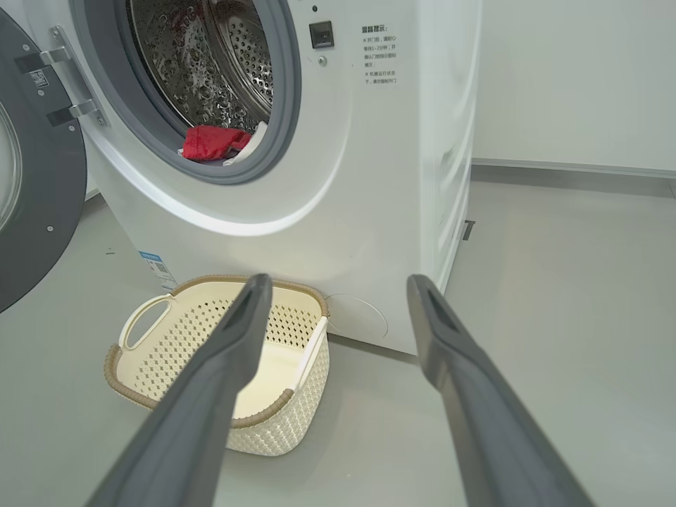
the cream basket seen at (184, 332) distance from the surface at (624, 348) = 709 millimetres
the washing machine seen at (369, 140) depth = 359 millimetres
the cream basket seen at (184, 332) depth = 577 millimetres
the surface at (624, 348) z distance from camera = 522 millimetres
the surface at (622, 356) camera distance = 512 millimetres
range the washing machine seen at (369, 140) to the surface at (622, 356) = 506 millimetres
